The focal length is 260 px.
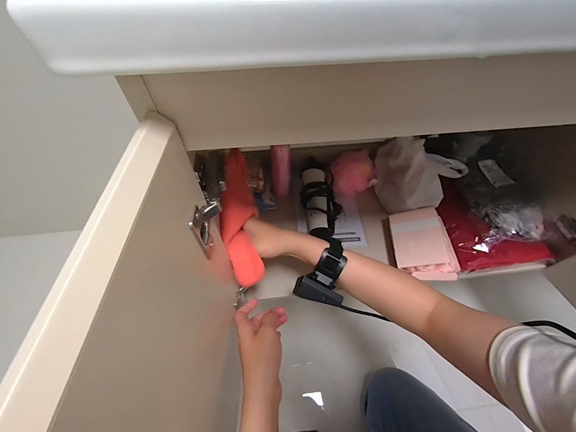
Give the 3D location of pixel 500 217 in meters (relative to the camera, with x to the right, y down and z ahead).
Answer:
(0.422, 0.002, 0.522)

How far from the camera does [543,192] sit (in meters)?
0.569

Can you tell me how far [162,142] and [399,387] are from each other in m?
0.668

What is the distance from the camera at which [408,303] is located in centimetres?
34.8

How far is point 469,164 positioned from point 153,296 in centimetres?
64.8

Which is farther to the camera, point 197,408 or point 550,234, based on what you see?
point 550,234

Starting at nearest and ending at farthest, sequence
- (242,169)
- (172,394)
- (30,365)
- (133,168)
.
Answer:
1. (30,365)
2. (133,168)
3. (172,394)
4. (242,169)

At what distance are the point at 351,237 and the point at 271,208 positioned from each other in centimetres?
19.6

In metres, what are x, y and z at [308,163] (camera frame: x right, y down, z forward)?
(0.048, -0.127, 0.635)

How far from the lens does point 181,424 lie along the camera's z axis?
28.7 cm

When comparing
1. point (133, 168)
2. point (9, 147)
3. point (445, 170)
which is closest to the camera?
point (133, 168)

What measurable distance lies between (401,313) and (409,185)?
0.903ft

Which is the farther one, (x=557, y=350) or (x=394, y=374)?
(x=394, y=374)

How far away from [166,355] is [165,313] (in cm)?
4.7

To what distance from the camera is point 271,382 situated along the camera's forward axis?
278 mm

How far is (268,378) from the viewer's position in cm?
27.7

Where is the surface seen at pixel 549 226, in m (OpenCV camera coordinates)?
(0.524, 0.020, 0.526)

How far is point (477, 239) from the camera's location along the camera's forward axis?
1.716ft

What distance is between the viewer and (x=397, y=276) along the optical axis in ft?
1.201

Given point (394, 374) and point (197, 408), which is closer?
point (197, 408)

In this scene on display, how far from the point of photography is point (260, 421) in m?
0.255

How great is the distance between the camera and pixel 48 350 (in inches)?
3.83

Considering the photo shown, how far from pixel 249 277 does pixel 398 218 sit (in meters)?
0.345
